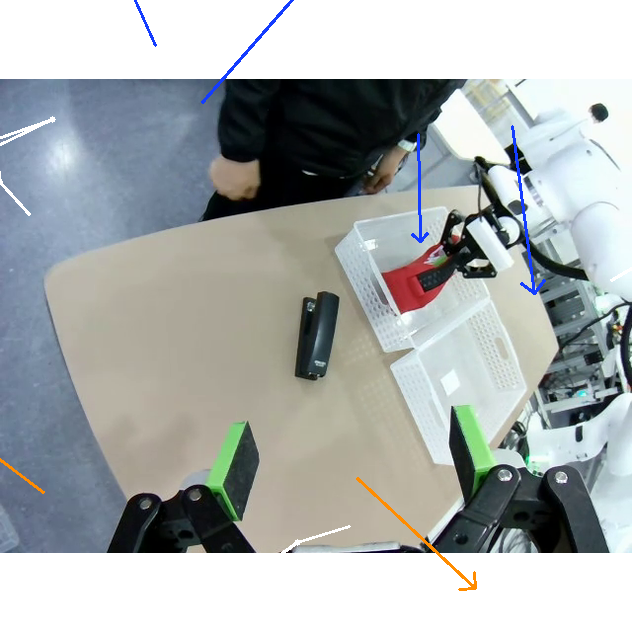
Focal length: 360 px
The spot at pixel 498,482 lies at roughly 8.3 centimetres from the camera.
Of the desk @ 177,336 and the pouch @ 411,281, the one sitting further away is the pouch.
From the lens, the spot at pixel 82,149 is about 124.8 centimetres away.
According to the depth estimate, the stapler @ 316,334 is 46.2 centimetres from the camera.
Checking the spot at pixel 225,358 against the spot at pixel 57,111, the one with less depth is the spot at pixel 225,358.
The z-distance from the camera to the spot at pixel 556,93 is 252.3 centimetres.
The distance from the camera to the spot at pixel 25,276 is 101.0 centimetres.
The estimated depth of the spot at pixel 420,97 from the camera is 54.5 centimetres.
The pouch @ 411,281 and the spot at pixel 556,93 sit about 381.1 centimetres from each other.
